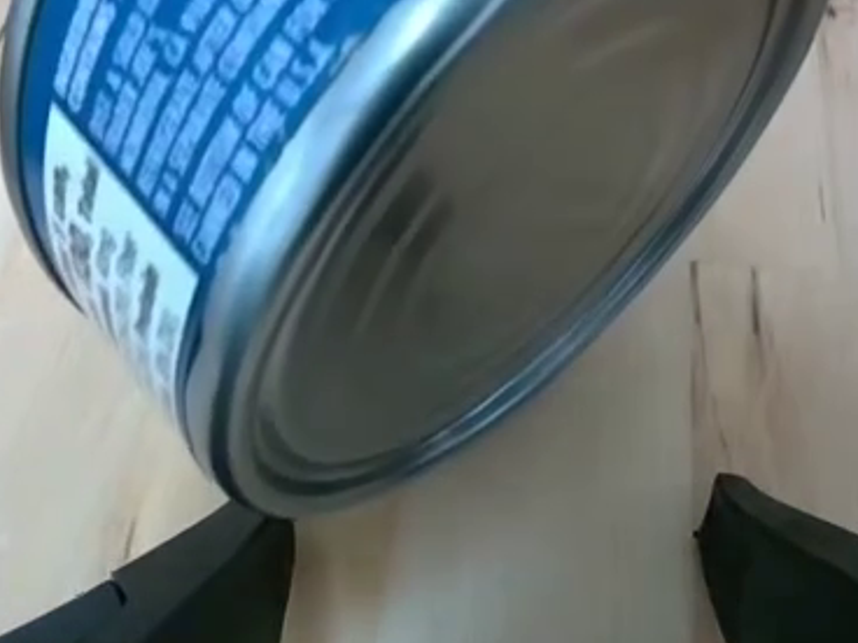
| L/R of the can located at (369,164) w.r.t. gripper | left |
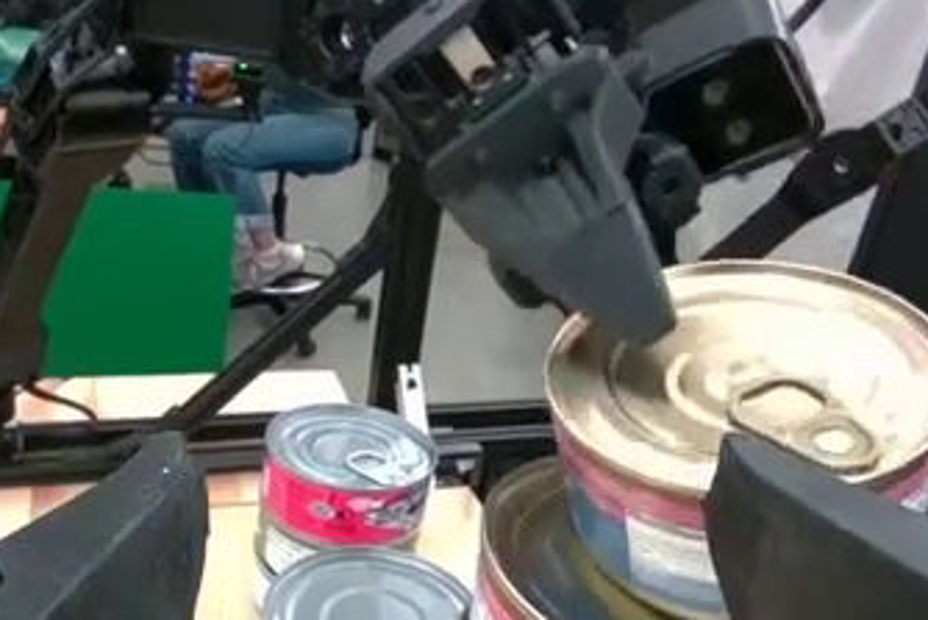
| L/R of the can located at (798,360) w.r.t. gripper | right |
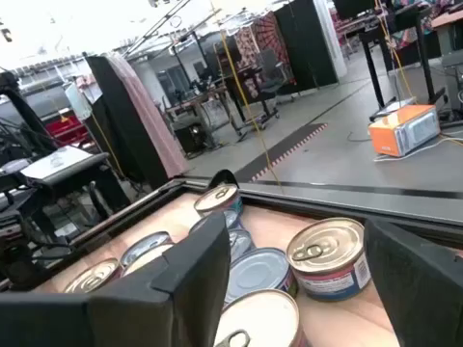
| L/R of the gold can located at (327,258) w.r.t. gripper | right |
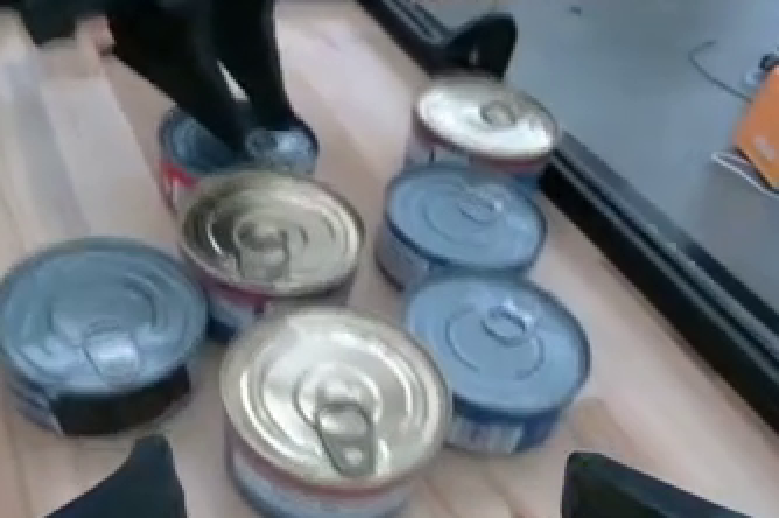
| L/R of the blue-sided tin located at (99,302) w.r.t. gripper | left |
